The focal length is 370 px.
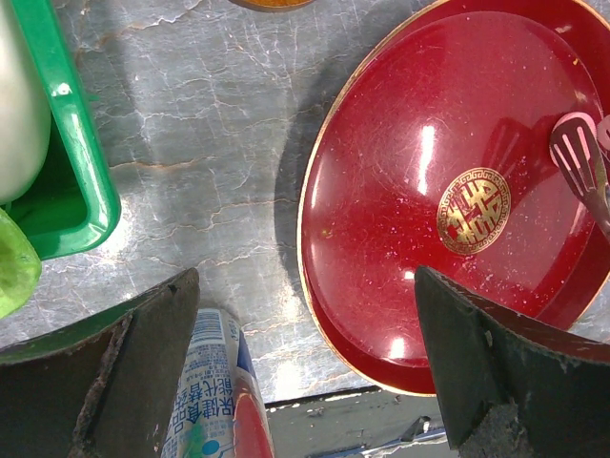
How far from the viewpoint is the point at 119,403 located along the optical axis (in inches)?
3.52

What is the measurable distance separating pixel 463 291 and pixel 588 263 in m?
0.303

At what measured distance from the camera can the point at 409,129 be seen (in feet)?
0.835

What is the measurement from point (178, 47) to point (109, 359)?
0.580 feet

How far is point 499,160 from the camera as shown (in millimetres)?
285

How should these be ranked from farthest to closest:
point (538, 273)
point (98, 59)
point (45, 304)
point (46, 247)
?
point (538, 273), point (45, 304), point (98, 59), point (46, 247)

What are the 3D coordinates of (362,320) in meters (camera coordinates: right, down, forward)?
(0.040, 0.069, 0.288)

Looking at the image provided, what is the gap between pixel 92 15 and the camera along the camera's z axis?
187 millimetres

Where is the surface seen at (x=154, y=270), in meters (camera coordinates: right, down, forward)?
(-0.097, 0.025, 0.233)

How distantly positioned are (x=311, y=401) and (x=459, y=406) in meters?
0.218

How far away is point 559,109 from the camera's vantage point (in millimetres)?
290

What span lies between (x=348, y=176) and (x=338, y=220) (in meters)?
0.030

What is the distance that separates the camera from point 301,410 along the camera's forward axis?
0.299 m

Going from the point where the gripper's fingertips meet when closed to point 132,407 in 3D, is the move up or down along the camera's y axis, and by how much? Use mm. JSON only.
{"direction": "down", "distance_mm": 26}

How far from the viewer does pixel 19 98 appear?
5.73 inches

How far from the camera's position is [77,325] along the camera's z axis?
92 millimetres

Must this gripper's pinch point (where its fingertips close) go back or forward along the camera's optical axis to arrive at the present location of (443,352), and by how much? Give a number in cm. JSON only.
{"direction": "back", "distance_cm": 3.2}

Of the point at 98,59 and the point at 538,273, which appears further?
the point at 538,273

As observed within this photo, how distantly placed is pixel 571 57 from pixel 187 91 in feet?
0.916

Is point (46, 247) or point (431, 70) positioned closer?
point (46, 247)

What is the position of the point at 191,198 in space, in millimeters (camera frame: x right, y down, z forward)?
(-73, -19, 227)

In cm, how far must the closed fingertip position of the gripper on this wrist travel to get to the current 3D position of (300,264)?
8.3

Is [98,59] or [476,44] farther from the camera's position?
[476,44]

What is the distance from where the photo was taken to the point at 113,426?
87 mm

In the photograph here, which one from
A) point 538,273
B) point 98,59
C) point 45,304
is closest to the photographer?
point 98,59

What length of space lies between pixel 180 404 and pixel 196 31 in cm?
19.0

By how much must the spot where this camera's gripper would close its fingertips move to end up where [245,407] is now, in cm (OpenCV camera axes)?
(-2.7, 5.9, 1.5)
